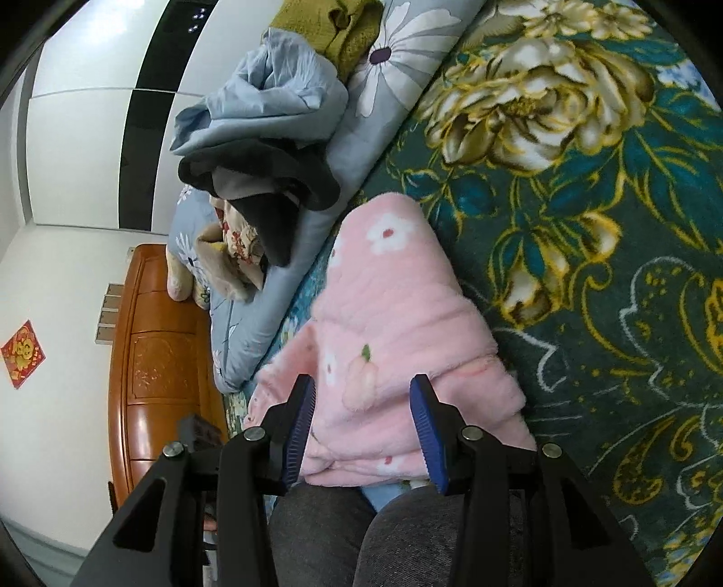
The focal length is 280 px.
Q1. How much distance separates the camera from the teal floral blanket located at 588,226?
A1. 4.8 inches.

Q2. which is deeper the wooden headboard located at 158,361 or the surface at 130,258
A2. The surface at 130,258.

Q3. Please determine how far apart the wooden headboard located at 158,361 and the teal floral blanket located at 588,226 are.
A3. 57.2 inches.

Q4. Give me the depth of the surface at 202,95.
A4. 40.3 inches.

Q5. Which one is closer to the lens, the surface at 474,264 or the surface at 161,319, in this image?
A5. The surface at 474,264.

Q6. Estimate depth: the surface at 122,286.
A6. 45.9 inches.

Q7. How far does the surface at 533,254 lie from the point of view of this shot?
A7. 6.1 inches.

